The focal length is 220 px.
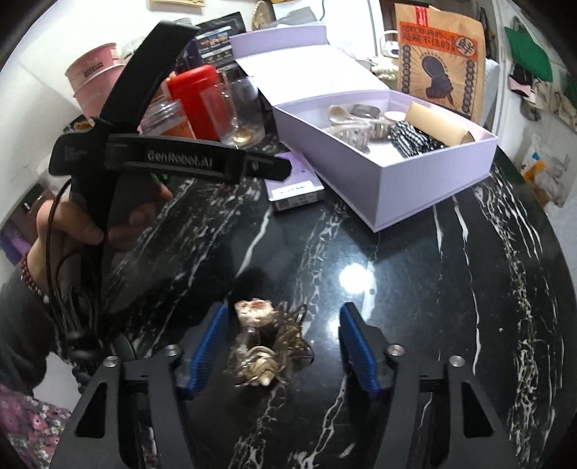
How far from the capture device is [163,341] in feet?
0.45

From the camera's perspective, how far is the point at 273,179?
152 millimetres

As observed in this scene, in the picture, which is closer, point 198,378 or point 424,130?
point 198,378

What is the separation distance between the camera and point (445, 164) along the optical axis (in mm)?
144

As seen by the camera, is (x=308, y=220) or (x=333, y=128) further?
(x=333, y=128)

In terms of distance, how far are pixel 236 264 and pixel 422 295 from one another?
14.1 centimetres

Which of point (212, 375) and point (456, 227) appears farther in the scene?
point (456, 227)

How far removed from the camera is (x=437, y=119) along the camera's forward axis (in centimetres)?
20.0

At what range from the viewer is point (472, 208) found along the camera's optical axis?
163 millimetres

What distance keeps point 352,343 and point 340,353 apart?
1.10 inches

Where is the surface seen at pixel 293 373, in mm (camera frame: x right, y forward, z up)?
(5, 113, -73)

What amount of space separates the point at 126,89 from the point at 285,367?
0.580 feet

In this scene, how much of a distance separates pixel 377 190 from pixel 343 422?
14.7cm

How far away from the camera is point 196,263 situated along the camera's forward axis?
18.3 cm

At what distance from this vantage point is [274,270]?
164 mm

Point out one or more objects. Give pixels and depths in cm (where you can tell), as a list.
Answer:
- open lilac box (414, 180): 14.4 cm
- small shell-like hair clip (267, 345): 11.2 cm
- small shiny purple box (295, 180)

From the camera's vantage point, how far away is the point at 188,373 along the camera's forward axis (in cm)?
6.4

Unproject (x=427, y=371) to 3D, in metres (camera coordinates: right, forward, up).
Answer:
(0.055, 0.062, -0.048)
